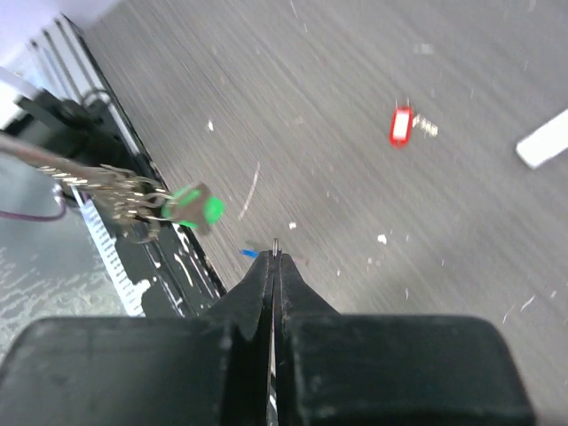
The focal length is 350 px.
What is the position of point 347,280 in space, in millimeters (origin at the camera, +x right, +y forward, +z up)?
(78, 398, -73)

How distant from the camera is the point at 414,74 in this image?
423mm

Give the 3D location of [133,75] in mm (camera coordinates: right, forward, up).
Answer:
(-233, 553, 226)

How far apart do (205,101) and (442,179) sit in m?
0.336

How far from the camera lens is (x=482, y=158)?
383 millimetres

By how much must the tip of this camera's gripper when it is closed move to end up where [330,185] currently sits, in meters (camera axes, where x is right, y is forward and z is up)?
(0.065, 0.276, 0.057)

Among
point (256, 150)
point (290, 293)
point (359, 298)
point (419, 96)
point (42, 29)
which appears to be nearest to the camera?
point (290, 293)

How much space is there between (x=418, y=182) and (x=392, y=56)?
168 mm

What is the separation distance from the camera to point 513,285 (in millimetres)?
351

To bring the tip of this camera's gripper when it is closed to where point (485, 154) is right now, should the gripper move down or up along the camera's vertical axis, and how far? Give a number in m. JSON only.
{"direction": "up", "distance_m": 0.087}

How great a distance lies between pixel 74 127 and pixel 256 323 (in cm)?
43.6

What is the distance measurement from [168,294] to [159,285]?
0.060 ft

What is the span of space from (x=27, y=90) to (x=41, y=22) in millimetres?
351

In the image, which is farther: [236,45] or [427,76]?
[236,45]

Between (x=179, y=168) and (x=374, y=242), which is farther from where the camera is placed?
(x=179, y=168)

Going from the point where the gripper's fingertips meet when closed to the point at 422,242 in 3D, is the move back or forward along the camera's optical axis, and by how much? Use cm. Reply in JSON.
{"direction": "forward", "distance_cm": 23.4}

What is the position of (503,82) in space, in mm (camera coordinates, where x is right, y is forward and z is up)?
(255, 392, 154)

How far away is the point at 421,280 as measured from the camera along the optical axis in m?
0.377

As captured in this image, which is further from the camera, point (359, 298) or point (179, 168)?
point (179, 168)

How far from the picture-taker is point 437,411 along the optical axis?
29 millimetres

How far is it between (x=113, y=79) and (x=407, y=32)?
452 millimetres

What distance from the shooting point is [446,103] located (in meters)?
0.405

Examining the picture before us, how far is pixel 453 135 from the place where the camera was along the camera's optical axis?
39.6cm

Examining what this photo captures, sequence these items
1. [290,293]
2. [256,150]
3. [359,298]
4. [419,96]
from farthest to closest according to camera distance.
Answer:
1. [256,150]
2. [419,96]
3. [359,298]
4. [290,293]

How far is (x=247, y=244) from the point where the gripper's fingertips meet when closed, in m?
0.295

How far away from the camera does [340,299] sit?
39.6 centimetres

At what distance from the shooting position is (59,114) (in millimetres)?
399
